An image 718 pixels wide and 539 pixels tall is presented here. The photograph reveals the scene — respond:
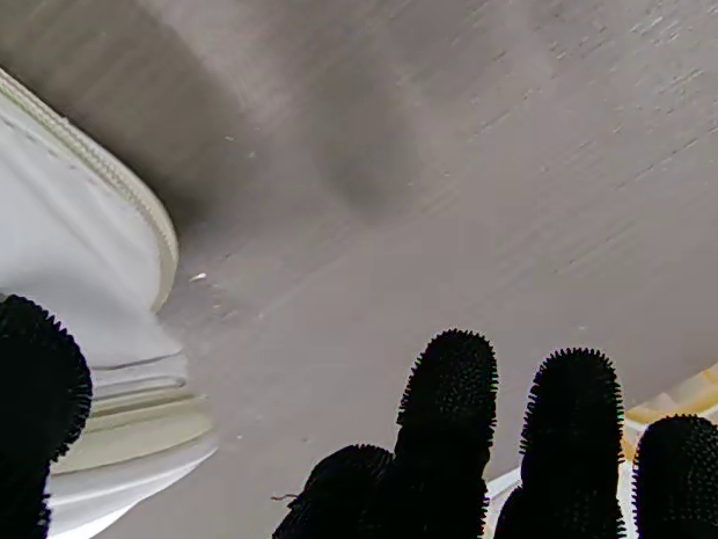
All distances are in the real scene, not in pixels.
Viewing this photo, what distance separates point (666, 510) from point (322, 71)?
0.383 feet

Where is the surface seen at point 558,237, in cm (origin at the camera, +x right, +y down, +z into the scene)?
(7.8, -1.2, 24.6)

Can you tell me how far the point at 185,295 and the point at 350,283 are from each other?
0.058 m

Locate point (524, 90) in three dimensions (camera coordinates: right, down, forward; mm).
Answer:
(46, -50, 179)

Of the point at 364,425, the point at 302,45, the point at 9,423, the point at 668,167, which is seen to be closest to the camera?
the point at 9,423

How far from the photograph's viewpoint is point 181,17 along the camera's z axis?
5.23 inches

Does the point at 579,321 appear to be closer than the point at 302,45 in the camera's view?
No

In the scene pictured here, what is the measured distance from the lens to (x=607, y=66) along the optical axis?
0.181m

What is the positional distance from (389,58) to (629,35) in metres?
0.070

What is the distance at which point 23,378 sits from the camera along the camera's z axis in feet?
0.255

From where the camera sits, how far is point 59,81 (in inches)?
5.32

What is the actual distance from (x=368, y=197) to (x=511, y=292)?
10.2 cm

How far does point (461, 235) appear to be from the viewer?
225 mm

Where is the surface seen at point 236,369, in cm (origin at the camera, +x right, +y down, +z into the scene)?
(-4.9, 4.0, 25.5)

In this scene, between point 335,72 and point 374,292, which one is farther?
point 374,292

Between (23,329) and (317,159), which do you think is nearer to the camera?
(23,329)

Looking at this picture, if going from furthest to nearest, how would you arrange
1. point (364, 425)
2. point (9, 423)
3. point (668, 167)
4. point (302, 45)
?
point (364, 425)
point (668, 167)
point (302, 45)
point (9, 423)

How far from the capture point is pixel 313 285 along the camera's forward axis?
0.223 m

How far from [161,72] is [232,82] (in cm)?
1.6

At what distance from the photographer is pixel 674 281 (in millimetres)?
309

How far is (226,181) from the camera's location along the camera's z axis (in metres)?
0.172

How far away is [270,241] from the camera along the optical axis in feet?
0.645

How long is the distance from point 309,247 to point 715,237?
0.195m
